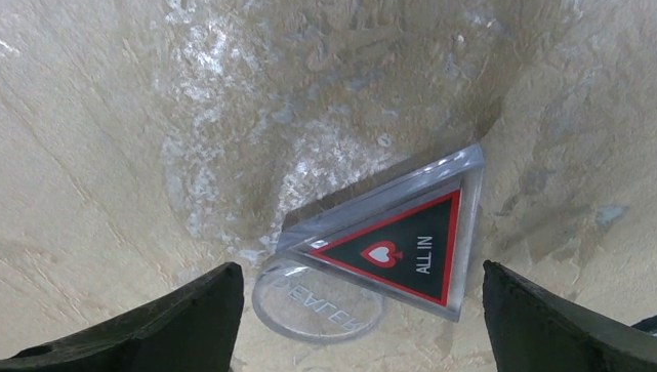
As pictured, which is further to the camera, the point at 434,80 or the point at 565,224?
the point at 565,224

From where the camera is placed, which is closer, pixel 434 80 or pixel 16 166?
pixel 434 80

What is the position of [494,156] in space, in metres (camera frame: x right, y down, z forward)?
(0.048, -0.009, 0.125)

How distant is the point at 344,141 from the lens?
12.8 cm

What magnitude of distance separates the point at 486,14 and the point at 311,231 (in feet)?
0.277

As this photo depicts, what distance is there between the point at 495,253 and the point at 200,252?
105mm

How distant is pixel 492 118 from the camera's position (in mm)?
118

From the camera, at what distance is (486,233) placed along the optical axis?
5.63 inches

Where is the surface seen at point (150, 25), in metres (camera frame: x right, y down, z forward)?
(-0.044, -0.040, 0.115)

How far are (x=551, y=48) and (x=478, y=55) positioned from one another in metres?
0.018

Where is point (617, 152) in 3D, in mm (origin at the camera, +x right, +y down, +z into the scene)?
(82, -10, 119)

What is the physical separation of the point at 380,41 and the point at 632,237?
0.105 m

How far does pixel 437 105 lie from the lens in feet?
0.386

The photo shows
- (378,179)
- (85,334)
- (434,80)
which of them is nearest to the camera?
(85,334)

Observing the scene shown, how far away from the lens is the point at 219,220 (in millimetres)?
154

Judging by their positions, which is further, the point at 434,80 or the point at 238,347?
the point at 238,347

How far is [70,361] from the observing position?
2.67 inches

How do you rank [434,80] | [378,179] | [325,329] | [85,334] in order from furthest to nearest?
[325,329], [378,179], [434,80], [85,334]

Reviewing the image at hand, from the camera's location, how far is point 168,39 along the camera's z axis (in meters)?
0.116

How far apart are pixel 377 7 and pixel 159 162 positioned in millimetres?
81

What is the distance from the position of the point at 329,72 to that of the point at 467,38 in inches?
1.39

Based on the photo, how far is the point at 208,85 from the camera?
0.123 m

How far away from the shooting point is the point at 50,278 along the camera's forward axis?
185 mm
